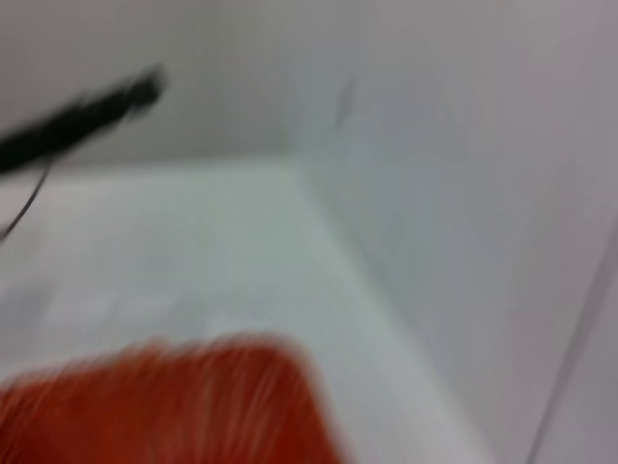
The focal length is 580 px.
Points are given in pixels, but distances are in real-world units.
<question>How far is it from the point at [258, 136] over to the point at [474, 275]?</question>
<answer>~47 cm</answer>
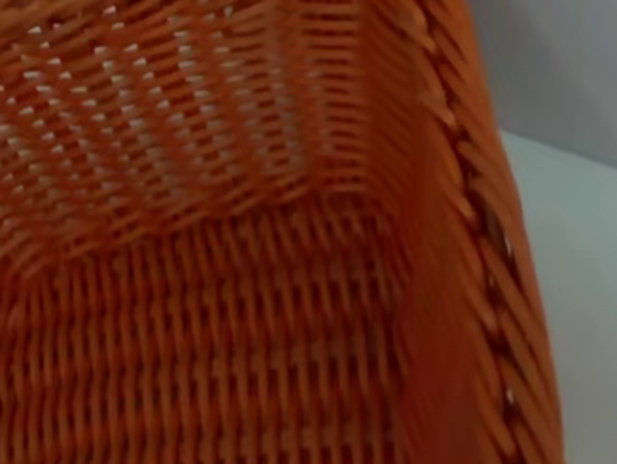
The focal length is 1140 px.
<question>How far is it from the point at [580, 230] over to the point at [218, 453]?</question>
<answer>~13 cm</answer>
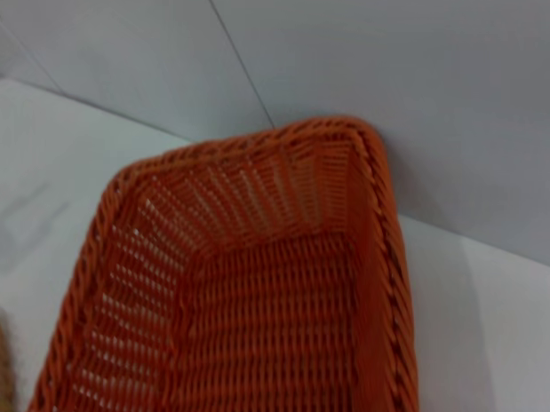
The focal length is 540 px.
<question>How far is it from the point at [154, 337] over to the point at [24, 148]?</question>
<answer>~37 cm</answer>
